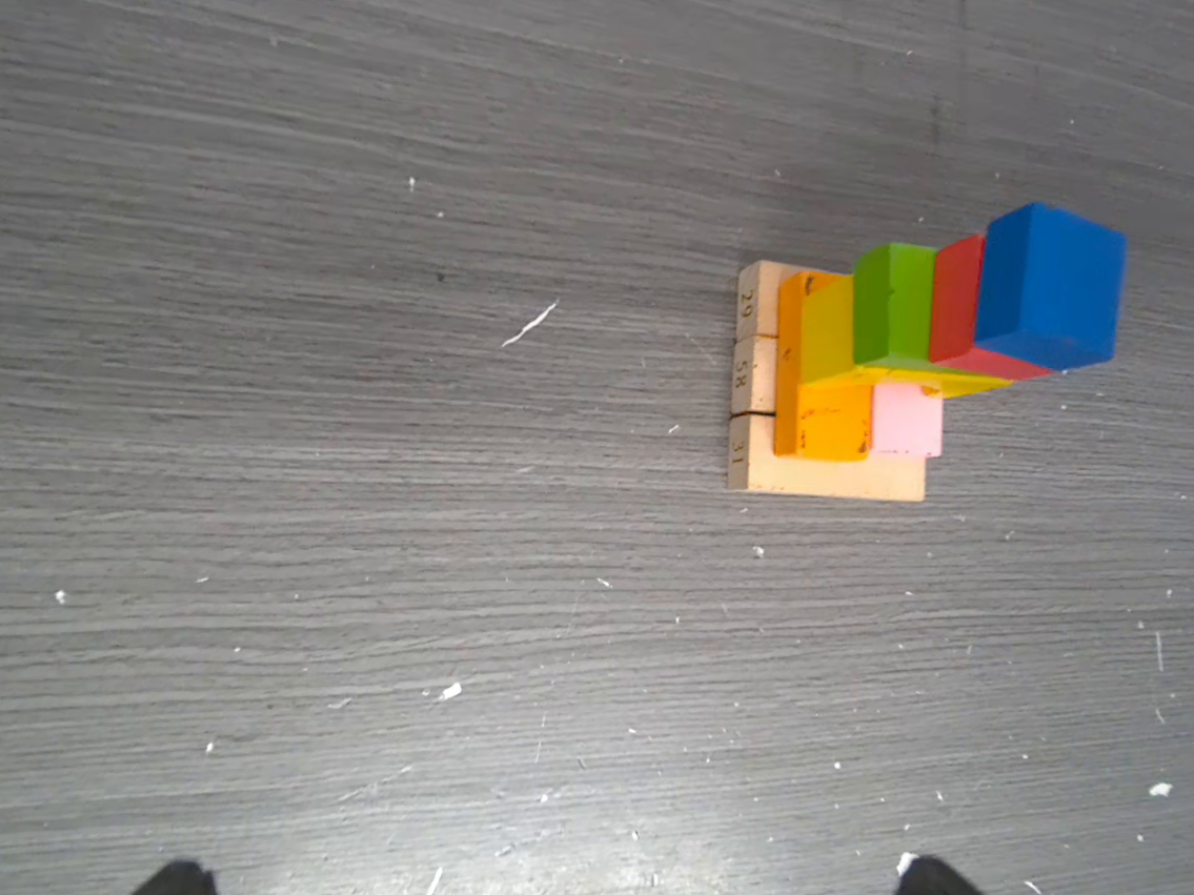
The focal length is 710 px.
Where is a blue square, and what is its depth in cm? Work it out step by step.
Position in the image: (1050, 286)
Endpoints: (982, 279), (1120, 295)
Size in pixels = √((1120 - 982)² + (295 - 279)²) = 139 px
Physical size ≈ 3.3 cm
Depth = focal length · physical size / size in pixels = 710 · 3.3 / 139 = 16.9 cm
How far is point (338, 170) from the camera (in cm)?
22.4
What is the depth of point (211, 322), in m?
0.213
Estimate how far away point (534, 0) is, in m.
0.242
